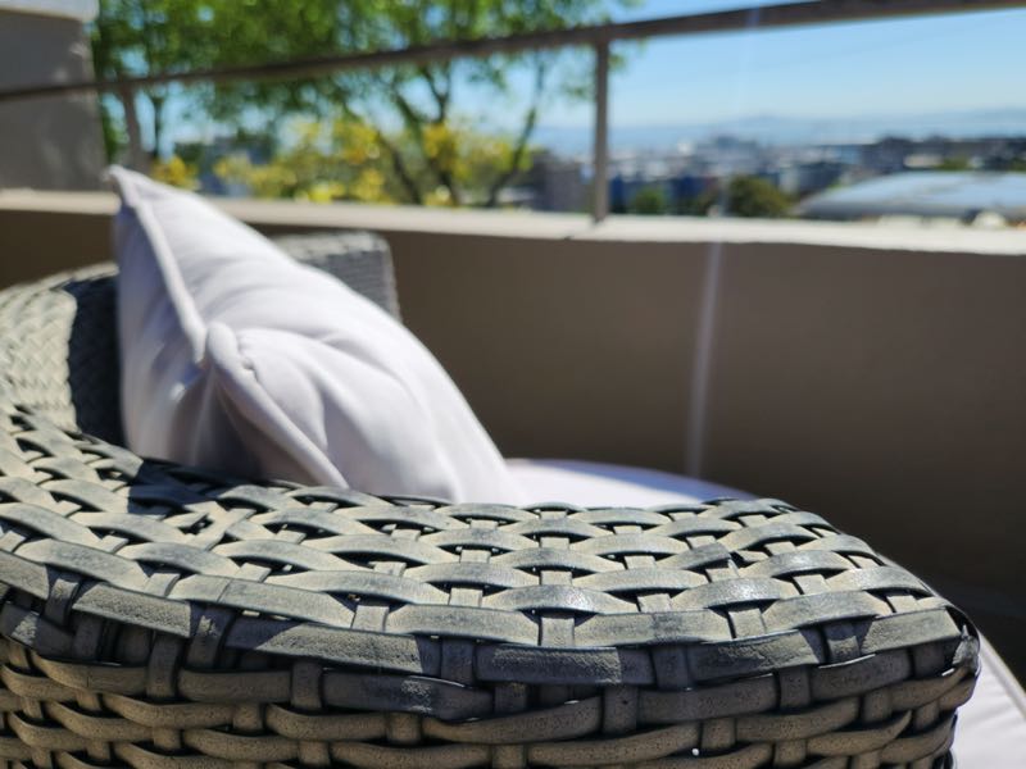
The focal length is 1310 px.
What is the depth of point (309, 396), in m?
1.321
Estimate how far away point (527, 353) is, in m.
2.275
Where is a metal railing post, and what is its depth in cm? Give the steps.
Pixel: (600, 135)
Edge pixels: (599, 221), (603, 41)
Size in pixels = sqrt((603 - 599)^2 + (221 - 41)^2) = 180 px
True size: about 30.5 cm
Depth = focal length * true size / size in pixels = 1310 * 30.5 / 180 = 222.0 cm
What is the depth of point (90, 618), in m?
1.173
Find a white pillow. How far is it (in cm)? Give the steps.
Pixel: (280, 364)
Edge pixels: (118, 264), (518, 499)
Size in pixels = sqrt((518 - 118)^2 + (499 - 264)^2) = 464 px
True size: about 49.0 cm
Depth = focal length * true size / size in pixels = 1310 * 49.0 / 464 = 138.3 cm
